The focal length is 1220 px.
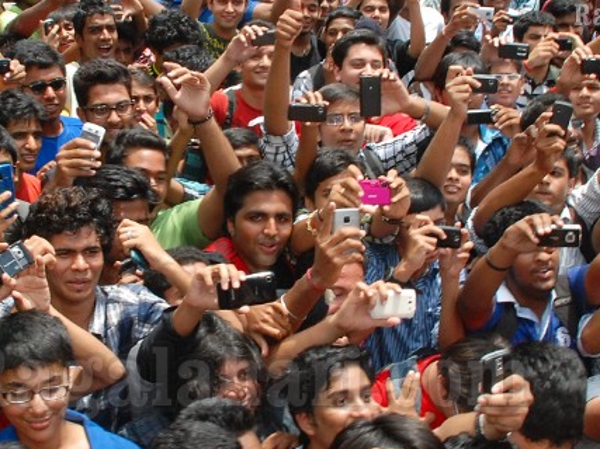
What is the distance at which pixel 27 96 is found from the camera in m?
5.10

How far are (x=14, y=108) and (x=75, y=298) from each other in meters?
1.40

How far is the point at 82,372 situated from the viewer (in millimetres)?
3671

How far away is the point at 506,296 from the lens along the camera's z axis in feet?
13.9

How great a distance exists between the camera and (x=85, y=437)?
337 centimetres

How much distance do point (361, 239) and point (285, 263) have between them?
2.58 ft

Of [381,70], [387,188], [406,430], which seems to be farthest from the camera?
[381,70]

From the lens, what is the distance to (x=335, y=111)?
5043mm

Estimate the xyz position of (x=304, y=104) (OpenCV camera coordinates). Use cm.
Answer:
(2, -47, 473)

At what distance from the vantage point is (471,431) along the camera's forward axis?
130 inches

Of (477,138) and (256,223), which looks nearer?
(256,223)

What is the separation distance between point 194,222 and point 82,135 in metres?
0.56

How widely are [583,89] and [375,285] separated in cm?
252

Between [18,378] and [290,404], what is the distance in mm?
801

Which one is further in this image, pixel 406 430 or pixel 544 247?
pixel 544 247

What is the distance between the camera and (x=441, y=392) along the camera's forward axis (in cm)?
373

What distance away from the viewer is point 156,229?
4797 mm

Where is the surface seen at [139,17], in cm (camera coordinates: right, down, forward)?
(-90, -117, 682)

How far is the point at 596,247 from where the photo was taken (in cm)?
493

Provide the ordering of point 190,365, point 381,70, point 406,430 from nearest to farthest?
point 406,430 < point 190,365 < point 381,70

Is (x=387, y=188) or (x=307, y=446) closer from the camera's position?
(x=307, y=446)

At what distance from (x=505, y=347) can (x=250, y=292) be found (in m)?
0.78

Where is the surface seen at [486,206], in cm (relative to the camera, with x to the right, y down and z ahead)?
(73, -7, 482)
